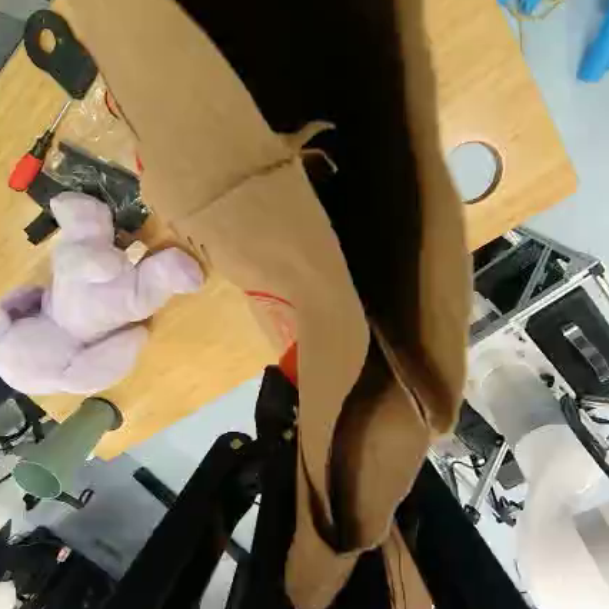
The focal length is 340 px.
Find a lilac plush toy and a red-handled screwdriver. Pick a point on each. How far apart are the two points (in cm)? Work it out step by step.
Lilac plush toy: pixel (86, 299), depth ≈ 47.0 cm
Red-handled screwdriver: pixel (26, 169), depth ≈ 50.0 cm
Gap in the image plane ≈ 22.5 cm
Depth gap = 50.0 - 47.0 = 3.0 cm
Straight-line distance = √(gap in the image plane² + depth gap²) = √(22.5² + 3.0²) = 22.7 cm
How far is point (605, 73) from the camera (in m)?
0.963
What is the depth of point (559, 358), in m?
0.747
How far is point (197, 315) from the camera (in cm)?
60.1
